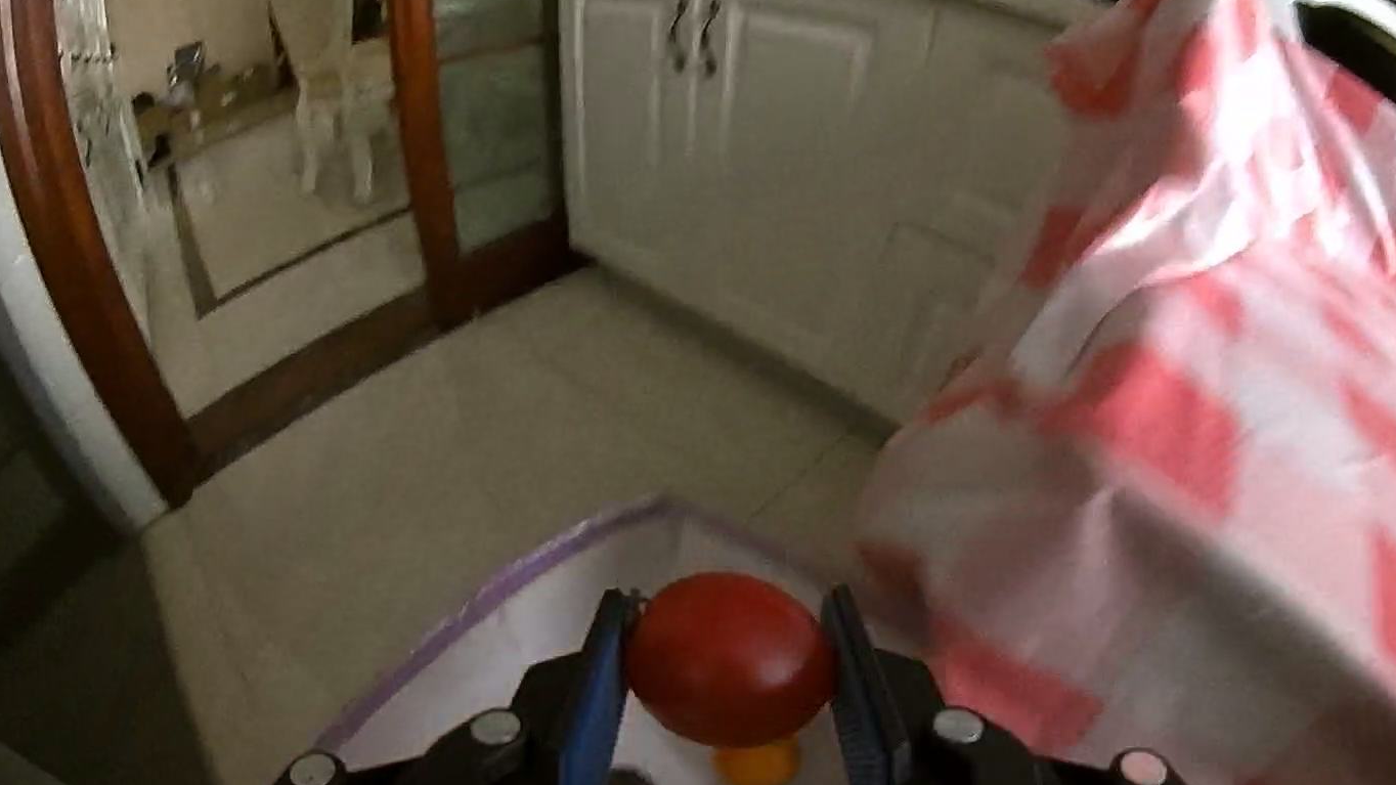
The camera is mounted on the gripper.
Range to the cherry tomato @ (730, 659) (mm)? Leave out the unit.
100
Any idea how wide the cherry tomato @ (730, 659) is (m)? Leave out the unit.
0.035
